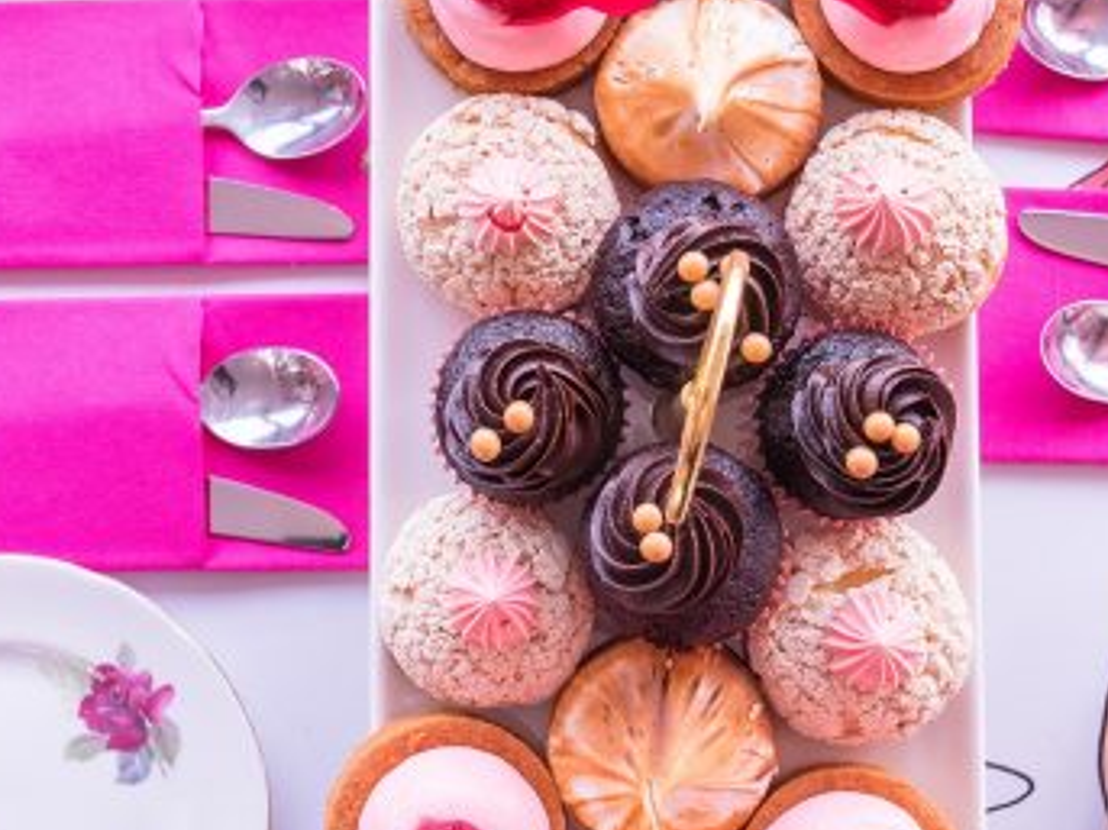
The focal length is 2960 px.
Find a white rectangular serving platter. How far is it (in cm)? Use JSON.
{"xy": [411, 463], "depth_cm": 80.0}
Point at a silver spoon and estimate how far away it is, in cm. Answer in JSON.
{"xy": [292, 108], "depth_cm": 93.5}
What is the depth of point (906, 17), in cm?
77.7
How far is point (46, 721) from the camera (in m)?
0.93
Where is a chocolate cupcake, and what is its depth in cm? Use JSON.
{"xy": [686, 282], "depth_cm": 74.5}
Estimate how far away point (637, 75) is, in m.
0.78
